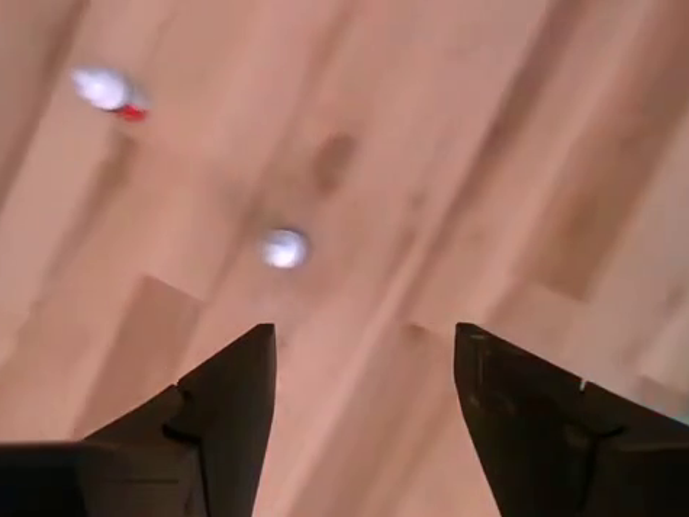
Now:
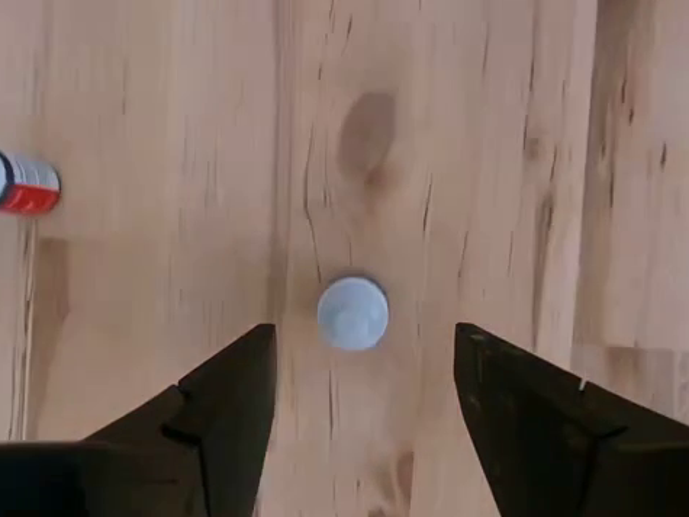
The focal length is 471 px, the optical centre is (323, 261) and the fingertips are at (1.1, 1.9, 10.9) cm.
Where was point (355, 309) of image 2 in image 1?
[285, 245]
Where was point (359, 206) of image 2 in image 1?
[310, 195]
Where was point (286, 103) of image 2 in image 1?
[294, 118]
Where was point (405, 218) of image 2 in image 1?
[333, 212]
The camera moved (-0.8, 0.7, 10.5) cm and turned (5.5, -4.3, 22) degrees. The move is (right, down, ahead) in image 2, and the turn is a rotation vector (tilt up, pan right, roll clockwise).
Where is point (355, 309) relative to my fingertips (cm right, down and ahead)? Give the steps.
Same point in image 1: (285, 245)
Lens distortion: small, but there's too little parallax to triangulate reliably
Depth by eye ≈ 10.8 cm
Right of the camera = (x - centre x) × depth / focal length = (355 - 323) × 10.8 / 471 = 0.7 cm
Down from the camera = (y - centre y) × depth / focal length = (309 - 261) × 10.8 / 471 = 1.1 cm
From the fingertips = (right, down, depth) - fingertips = (0.7, 1.1, 10.8) - (1.1, 1.9, 10.9) = (-0.4, -0.8, -0.1) cm
If I closed now, would that point be between the fingertips? yes
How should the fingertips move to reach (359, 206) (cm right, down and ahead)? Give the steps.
Same point in image 1: (310, 195)
Lens distortion: small
Corrected for the turn = (310, 195) rotated by (-5.5, 4.3, -22) degrees = (329, 242)
Disparity in y = 242 - 206 = 36 px
Pixels from centre = 242 - 261 = -19 px
Depth = (focal length × move down - pixels from centre × move ahead) / disparity = (471 × 0.7 - (-19) × 10.5) / 36 = (329.7 - (-199.5)) / 36 = 529.2 / 36 = 14.7 cm
Right of the camera = (x - centre x) × depth / focal length = (359 - 323) × 14.7 / 471 = 1.1 cm
Down from the camera = (y - centre y) × depth / focal length = (206 - 261) × 14.7 / 471 = -1.7 cm
From the fingertips = (right, down, depth) - fingertips = (1.1, -1.7, 14.7) - (1.1, 1.9, 10.9) = (0.0, -3.6, 3.8) cm
If I closed now, would that point be between the fingertips? no
